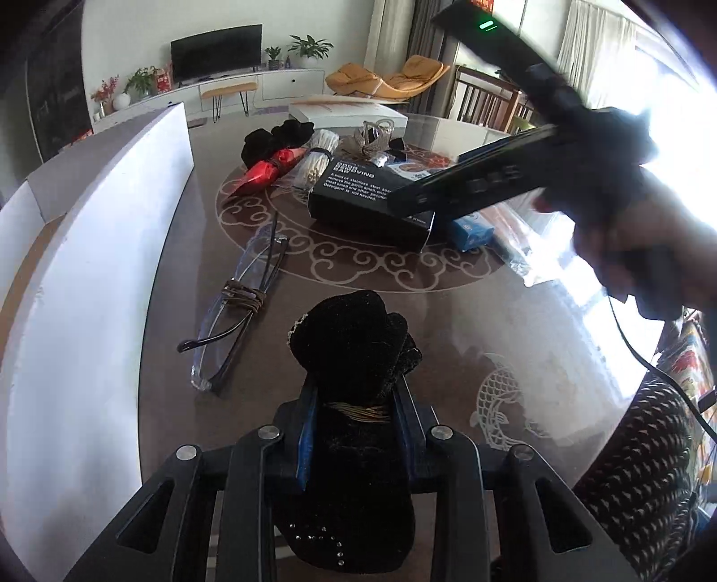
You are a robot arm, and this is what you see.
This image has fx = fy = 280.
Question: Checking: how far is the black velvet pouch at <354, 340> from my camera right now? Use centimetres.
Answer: around 10.6 cm

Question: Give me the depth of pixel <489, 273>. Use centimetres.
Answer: around 23.1 cm

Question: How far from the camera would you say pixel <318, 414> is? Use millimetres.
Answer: around 102 mm

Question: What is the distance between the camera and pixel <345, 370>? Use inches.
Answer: around 4.0 in

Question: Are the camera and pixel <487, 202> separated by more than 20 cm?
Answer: no

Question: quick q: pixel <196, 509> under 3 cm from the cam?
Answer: no

